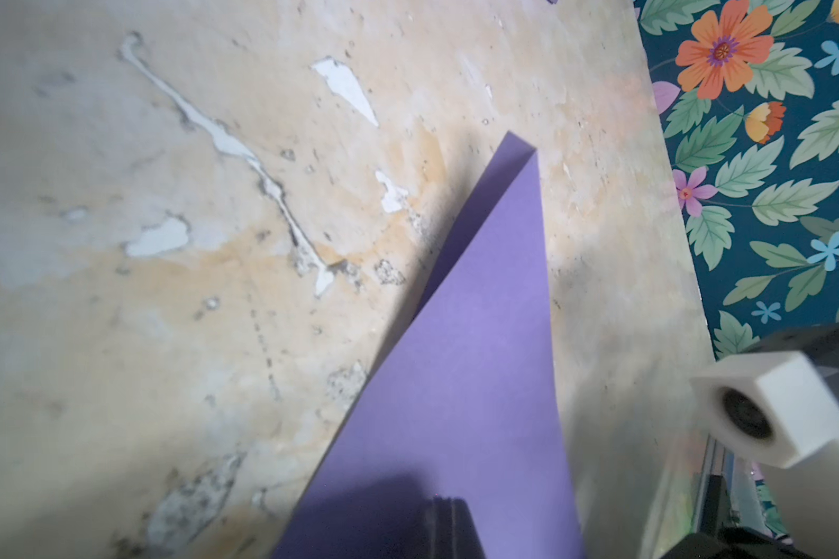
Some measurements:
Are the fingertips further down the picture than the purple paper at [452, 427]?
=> yes
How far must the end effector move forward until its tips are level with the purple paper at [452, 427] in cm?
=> 1.8
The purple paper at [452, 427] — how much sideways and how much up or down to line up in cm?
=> 0.1 right and 1.3 up
